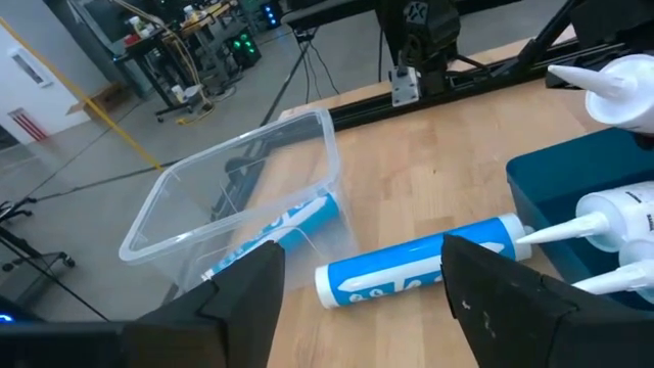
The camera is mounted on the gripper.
lateral move to align with the blue-and-white tube at (395, 269) - Right 6 cm
fingertip plane to the blue-and-white tube at (395, 269) - 20 cm
